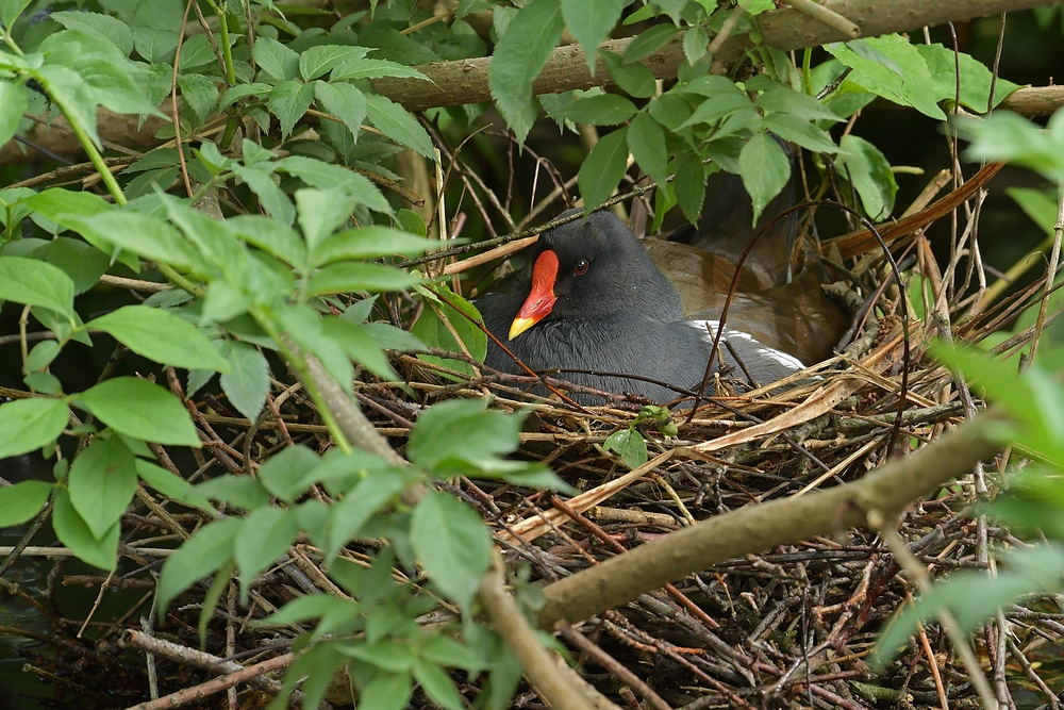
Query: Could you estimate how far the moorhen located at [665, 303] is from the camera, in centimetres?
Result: 92.7 cm, roughly.
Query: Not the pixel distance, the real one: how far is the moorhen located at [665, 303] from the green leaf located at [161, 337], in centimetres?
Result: Just about 41.9 cm.
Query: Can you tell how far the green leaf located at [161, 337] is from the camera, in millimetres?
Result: 564 mm or so.
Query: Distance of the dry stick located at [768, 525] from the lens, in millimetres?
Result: Roughly 553 mm.
